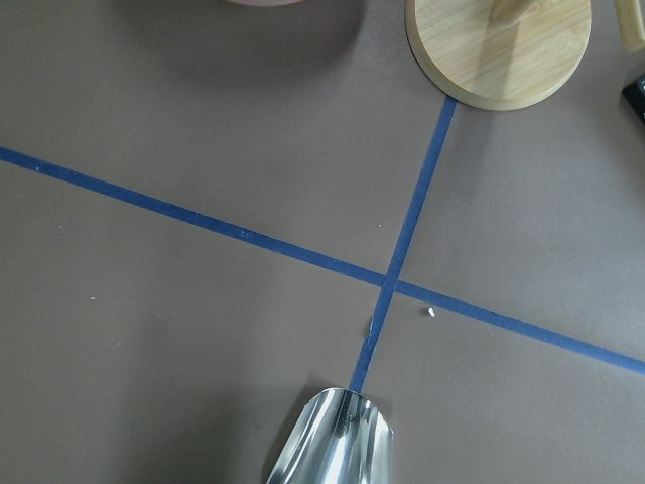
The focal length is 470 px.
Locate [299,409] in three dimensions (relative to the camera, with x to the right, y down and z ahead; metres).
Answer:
(-0.019, 0.132, 0.363)

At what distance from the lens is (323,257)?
368 mm

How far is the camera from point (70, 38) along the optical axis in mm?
362

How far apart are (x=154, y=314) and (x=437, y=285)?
22.3 cm

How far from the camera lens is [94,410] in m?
0.355

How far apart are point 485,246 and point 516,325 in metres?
0.068

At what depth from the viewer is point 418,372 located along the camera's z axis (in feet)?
1.210

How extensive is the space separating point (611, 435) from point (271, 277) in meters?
0.303

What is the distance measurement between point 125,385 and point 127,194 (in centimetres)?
14.7

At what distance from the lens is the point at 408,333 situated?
14.54 inches

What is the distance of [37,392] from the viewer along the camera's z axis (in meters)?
0.353

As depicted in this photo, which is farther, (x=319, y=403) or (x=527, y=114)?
(x=527, y=114)

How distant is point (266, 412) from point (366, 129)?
0.236 m

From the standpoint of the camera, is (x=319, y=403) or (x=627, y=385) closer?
(x=319, y=403)

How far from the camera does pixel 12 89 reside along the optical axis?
359 mm

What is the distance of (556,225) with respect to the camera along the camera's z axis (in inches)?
14.90

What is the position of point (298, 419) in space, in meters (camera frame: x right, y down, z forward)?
(-0.019, 0.135, 0.349)

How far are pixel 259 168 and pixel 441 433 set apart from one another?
253mm

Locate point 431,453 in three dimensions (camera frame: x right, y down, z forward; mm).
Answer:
(85, 168, 367)

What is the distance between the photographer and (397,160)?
1.224ft
